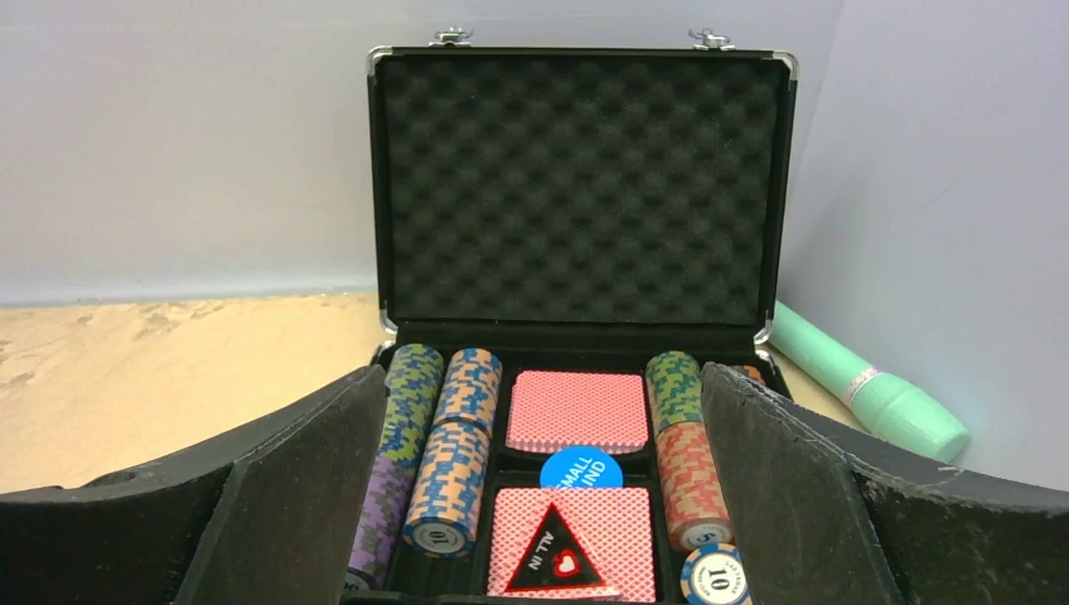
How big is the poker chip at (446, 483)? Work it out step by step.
True size: about 7.8 cm
Edges: (436, 555), (456, 422)
Apparent size = sqrt((456 - 436)^2 + (555 - 422)^2) = 134 px
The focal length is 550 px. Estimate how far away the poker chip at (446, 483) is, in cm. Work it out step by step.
Depth = focal length * true size / apparent size = 550 * 7.8 / 134 = 32.0 cm
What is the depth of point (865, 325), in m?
0.437
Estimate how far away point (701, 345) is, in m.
0.411
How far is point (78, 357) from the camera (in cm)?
46.4
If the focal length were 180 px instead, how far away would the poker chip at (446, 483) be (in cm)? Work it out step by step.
Depth = focal length * true size / apparent size = 180 * 7.8 / 134 = 10.5 cm
